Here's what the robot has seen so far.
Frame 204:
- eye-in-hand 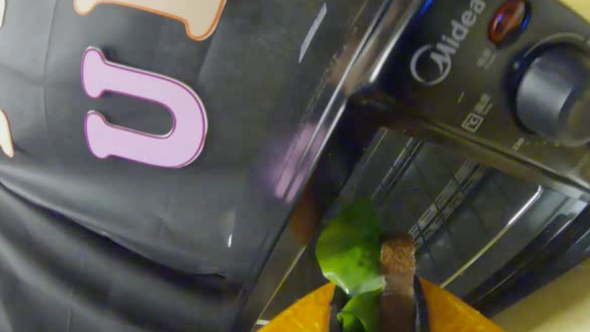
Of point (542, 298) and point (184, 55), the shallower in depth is point (542, 298).
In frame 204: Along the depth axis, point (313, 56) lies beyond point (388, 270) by 42.5 cm.
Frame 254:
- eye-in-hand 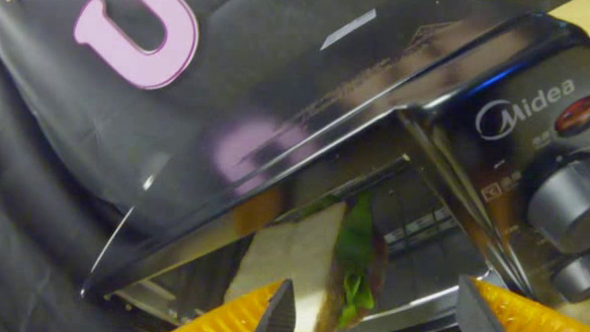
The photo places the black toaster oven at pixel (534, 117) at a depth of 6.9 cm.
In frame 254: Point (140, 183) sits 78.5 cm from the camera.
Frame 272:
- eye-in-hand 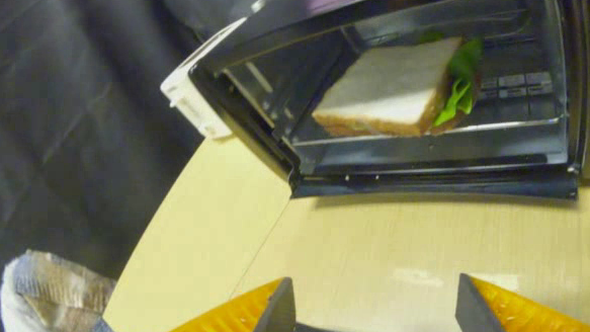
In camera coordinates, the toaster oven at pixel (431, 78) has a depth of 19.9 cm.
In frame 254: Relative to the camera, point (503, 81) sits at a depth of 6.6 cm.
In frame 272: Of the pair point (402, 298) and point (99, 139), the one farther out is point (99, 139).
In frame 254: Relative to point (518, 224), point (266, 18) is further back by 41.4 cm.
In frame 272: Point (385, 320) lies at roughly 22.2 cm from the camera.
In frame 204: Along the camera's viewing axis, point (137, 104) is 61.6 cm out.
